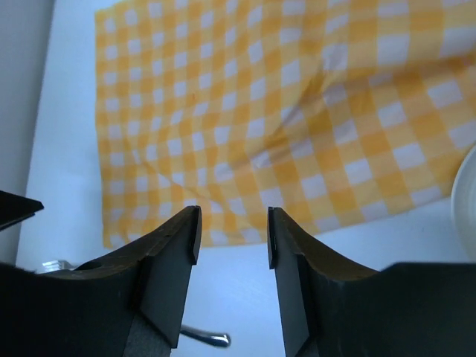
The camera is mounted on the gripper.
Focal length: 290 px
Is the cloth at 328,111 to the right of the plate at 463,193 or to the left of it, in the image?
Left
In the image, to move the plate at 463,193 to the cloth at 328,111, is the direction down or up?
Up
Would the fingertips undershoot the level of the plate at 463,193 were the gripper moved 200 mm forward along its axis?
No
